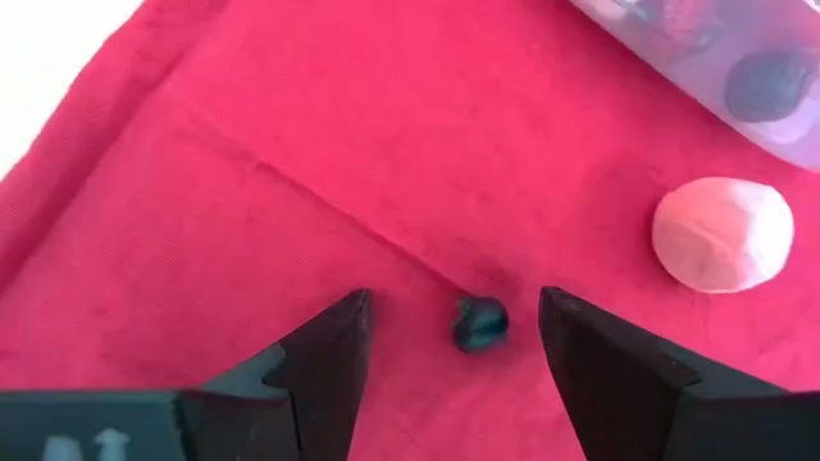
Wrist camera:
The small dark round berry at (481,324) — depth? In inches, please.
4.2
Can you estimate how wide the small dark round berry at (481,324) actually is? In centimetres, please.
1.4
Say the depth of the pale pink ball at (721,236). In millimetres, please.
104
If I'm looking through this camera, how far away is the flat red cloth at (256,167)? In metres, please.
0.104
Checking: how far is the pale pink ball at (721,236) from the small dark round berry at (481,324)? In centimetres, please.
6.5
